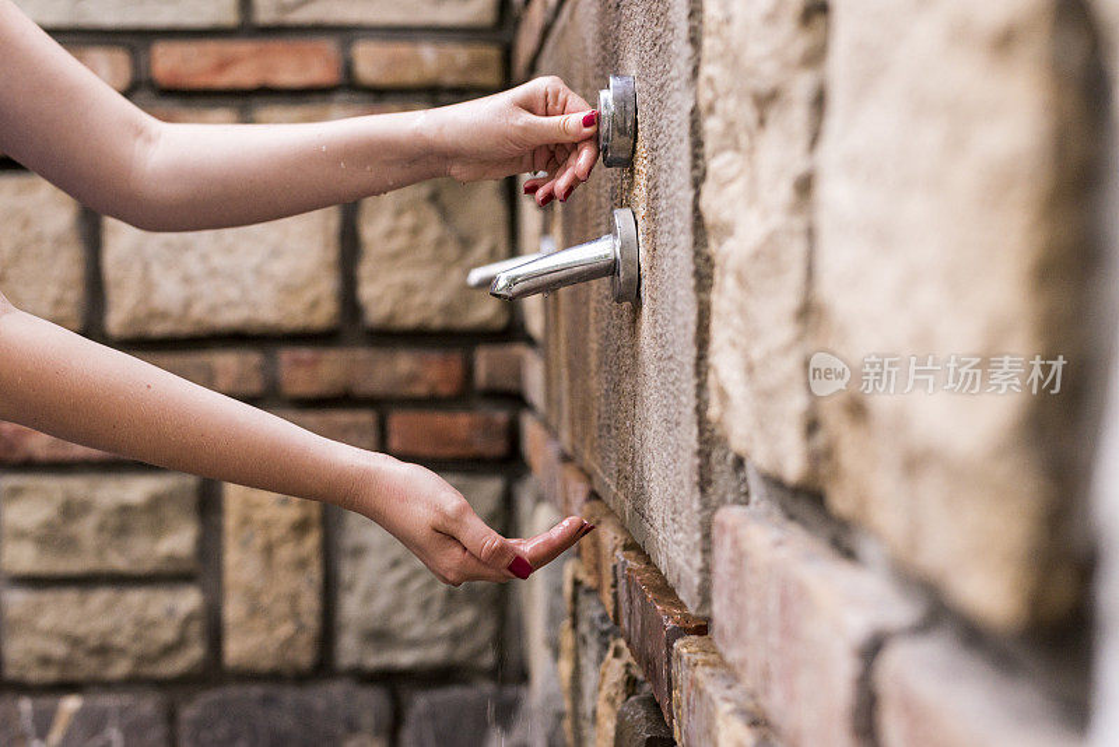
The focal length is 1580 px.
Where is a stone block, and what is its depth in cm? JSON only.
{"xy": [223, 279], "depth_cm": 201.6}
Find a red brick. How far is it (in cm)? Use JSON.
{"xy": [245, 65], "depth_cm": 199.2}
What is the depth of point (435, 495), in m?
1.229
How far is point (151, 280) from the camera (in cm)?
201.7
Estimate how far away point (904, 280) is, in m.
0.772
